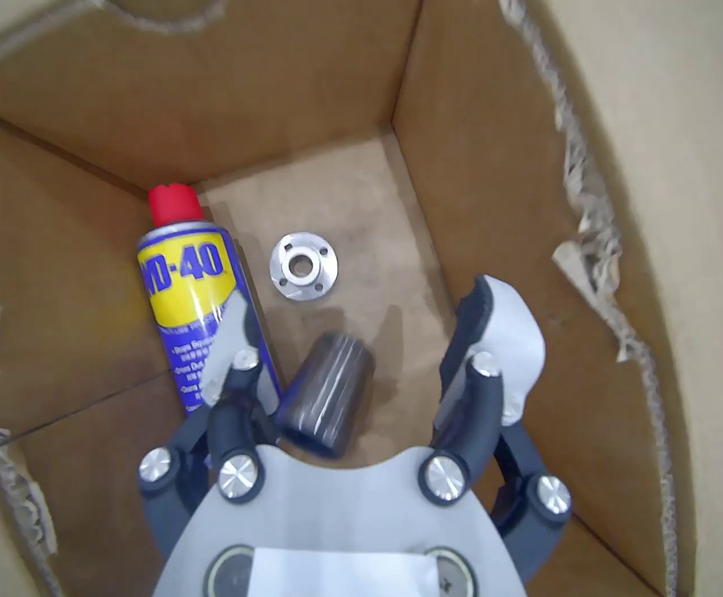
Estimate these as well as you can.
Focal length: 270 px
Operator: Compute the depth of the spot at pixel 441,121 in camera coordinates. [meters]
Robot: 0.153 meters.
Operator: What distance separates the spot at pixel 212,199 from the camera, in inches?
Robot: 8.8 inches.
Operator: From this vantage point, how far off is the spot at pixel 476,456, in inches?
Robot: 2.5 inches.
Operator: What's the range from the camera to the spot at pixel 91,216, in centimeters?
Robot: 15.1 centimeters.
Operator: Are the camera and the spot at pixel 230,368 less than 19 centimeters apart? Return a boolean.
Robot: True
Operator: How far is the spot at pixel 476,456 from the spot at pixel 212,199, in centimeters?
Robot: 25.2 centimeters.
